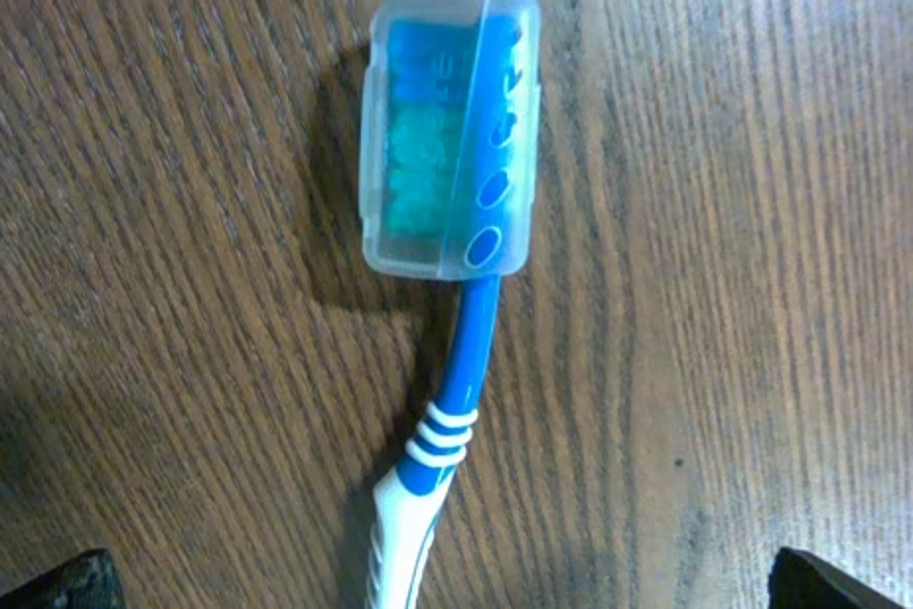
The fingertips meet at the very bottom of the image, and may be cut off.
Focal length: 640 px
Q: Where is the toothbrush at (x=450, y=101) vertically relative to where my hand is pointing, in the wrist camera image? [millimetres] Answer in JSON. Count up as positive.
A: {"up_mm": 66}
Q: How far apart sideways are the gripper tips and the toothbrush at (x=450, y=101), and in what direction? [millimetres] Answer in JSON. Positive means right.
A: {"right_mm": 3}
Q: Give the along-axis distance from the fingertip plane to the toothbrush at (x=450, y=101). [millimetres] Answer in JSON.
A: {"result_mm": 18}
